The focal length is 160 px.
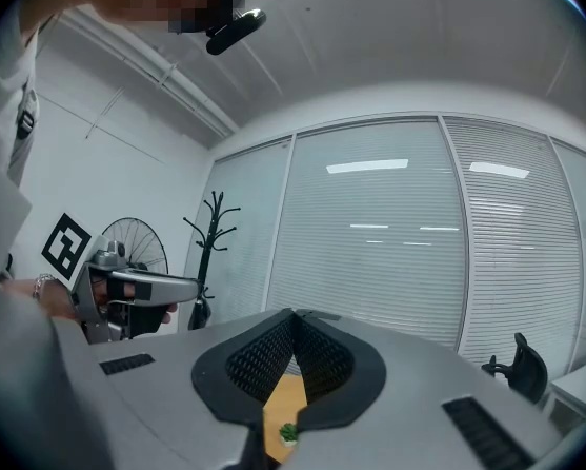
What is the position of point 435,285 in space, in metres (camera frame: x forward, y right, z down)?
(0.563, 0.642, 0.235)

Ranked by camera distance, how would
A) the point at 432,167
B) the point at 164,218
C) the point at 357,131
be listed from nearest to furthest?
the point at 432,167, the point at 357,131, the point at 164,218

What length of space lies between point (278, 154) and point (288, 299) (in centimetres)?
108.6

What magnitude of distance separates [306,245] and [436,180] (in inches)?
31.78

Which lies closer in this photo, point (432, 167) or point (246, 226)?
point (432, 167)

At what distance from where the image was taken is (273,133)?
1289 mm

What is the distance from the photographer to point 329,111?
1.057 metres

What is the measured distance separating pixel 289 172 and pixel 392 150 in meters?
0.705

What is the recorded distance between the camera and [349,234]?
32.06 inches

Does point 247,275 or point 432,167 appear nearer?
point 432,167

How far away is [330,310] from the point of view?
0.768 m

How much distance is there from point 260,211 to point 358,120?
955 mm

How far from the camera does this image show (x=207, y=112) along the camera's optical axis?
1.362 meters

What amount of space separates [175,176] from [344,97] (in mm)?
1803

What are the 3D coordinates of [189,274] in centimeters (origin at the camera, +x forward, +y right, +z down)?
(135.6, -98.6, 38.6)

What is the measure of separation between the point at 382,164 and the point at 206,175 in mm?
1757

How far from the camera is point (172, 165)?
1.357 metres

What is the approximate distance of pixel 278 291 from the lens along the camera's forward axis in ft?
3.042

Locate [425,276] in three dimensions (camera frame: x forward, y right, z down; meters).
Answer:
(0.594, 0.606, 0.198)

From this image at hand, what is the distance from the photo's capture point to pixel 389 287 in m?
0.665

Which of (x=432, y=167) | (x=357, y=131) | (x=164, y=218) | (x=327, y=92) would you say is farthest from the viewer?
(x=164, y=218)

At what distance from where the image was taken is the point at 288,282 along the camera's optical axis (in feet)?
2.987

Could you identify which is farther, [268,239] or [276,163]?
[276,163]
